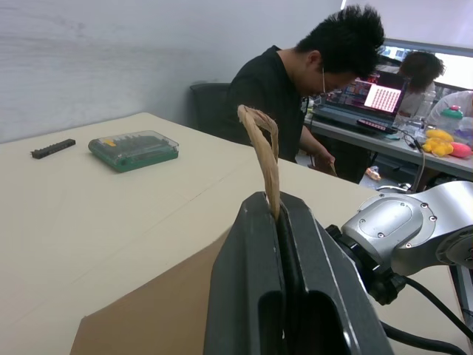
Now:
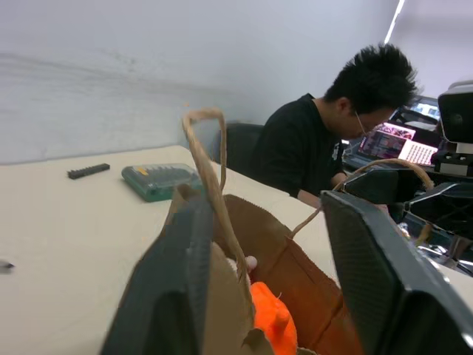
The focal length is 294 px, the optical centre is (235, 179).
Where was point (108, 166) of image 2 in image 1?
[73, 141]
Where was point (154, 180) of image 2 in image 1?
[122, 150]
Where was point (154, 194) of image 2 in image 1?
[124, 164]
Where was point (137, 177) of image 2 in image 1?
[104, 149]
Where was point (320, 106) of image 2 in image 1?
[287, 58]
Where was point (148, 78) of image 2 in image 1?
[100, 44]
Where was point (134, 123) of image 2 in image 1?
[93, 93]
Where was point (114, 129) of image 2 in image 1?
[73, 102]
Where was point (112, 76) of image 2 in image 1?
[60, 44]
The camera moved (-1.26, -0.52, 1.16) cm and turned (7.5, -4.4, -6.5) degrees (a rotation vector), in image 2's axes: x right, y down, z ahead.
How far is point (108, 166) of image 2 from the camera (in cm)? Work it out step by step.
Match in image 1: (73, 141)
Lens distortion: small
With the camera's turn undone = (73, 141) rotated by (-7.5, 4.4, 6.5) degrees = (106, 164)
Disparity in x = 106 - 108 = -2 px, too small to triangulate
Depth: about 66.7 cm
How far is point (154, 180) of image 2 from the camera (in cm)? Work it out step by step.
Match in image 1: (122, 150)
Lens distortion: small
With the camera's turn undone = (122, 150) rotated by (-7.5, 4.4, 6.5) degrees = (150, 178)
Disparity in x = 150 - 154 = -4 px, too small to triangulate
Depth: about 59.9 cm
